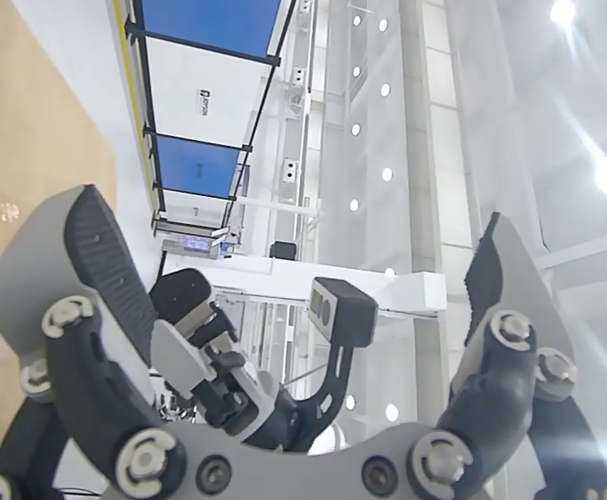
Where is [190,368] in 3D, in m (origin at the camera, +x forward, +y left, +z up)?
(0.264, 0.073, -0.077)

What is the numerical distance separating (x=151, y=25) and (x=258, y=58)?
83.3 centimetres

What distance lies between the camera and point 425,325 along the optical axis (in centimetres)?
782.4

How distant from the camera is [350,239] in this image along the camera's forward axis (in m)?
9.276

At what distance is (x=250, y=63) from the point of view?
3.009 meters

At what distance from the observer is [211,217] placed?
6242 millimetres

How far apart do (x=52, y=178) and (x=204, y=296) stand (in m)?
0.133

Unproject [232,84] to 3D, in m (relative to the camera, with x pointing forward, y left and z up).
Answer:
(3.256, 0.617, 1.433)

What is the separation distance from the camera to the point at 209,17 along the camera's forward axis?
2602 millimetres

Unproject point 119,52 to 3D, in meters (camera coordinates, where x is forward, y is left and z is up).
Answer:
(2.623, 1.331, 1.414)

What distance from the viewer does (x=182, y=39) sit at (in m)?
2.799

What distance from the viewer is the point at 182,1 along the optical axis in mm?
2465

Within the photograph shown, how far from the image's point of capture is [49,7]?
5.098ft

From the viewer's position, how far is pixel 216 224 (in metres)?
6.529
